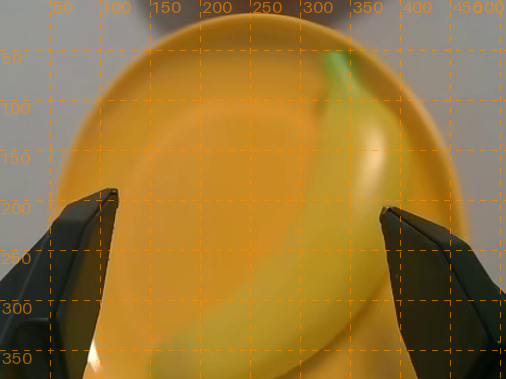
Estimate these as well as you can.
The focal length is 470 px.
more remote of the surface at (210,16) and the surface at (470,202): the surface at (210,16)
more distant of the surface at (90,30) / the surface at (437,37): the surface at (90,30)
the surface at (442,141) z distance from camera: 17 cm
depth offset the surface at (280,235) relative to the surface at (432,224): 8 cm
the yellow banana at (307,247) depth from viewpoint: 17 cm
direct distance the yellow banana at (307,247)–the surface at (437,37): 9 cm
